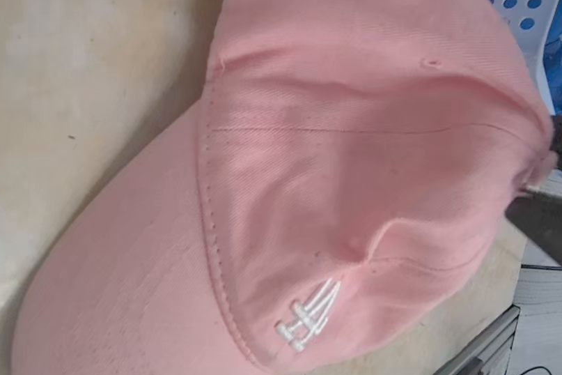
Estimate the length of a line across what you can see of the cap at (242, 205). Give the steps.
Physical size ≈ 12.5 cm
Opposite edges: (153, 140), (408, 326)
Apparent size = √((408 - 153)² + (326 - 140)²) = 316 px
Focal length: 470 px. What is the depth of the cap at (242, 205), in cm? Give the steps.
Depth = focal length × physical size / apparent size = 470 × 12.5 / 316 = 18.6 cm
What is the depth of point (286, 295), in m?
0.175
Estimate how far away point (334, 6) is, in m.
0.175
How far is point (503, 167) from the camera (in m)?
0.165
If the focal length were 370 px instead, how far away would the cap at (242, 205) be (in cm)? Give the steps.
Depth = focal length × physical size / apparent size = 370 × 12.5 / 316 = 14.6 cm
